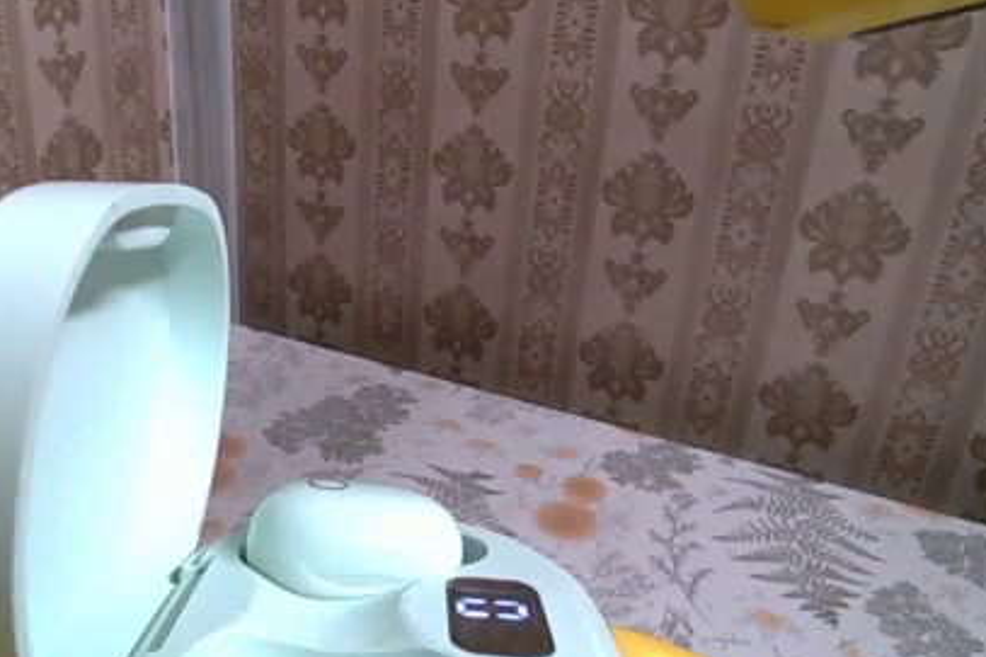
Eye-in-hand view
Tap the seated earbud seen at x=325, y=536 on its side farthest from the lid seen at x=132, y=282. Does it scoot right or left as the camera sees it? left
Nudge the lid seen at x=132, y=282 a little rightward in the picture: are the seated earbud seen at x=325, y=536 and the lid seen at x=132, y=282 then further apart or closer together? closer together
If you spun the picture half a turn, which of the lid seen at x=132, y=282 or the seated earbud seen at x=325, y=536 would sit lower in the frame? the lid
